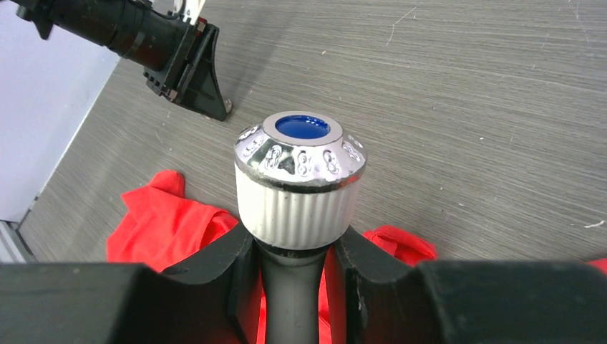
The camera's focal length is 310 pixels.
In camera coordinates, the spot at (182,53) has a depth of 0.331 metres.
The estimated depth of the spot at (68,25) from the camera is 0.279 metres.
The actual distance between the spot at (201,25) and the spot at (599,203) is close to 0.392 metres.
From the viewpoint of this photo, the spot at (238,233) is 0.107 metres away.
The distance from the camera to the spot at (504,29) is 0.301 metres.
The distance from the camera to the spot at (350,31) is 0.387 metres.
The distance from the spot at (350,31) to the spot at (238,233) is 0.355 metres.
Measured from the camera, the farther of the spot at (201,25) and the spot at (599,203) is the spot at (201,25).
